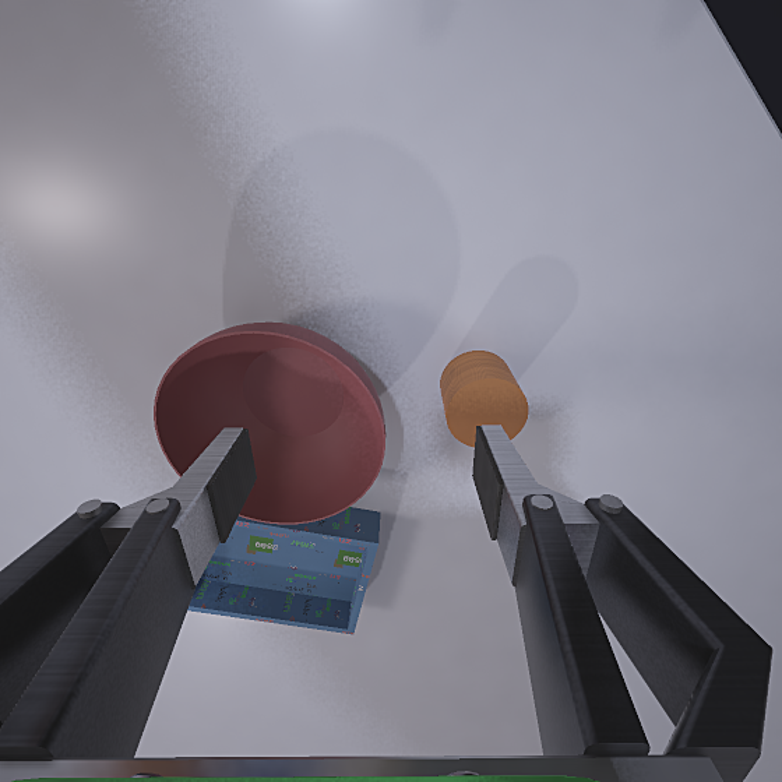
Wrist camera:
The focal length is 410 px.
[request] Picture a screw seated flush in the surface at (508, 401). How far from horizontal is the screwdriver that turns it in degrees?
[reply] ~90°
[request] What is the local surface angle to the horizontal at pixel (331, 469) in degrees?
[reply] ~57°
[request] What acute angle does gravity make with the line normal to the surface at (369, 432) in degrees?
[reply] ~59°
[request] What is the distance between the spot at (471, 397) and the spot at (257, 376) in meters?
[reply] ~0.110m
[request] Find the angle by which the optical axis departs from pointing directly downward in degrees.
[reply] ~28°
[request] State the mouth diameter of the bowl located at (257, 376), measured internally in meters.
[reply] ~0.098m
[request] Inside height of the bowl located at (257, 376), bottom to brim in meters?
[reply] ~0.043m
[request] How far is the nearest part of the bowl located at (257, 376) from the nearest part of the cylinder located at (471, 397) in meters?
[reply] ~0.029m
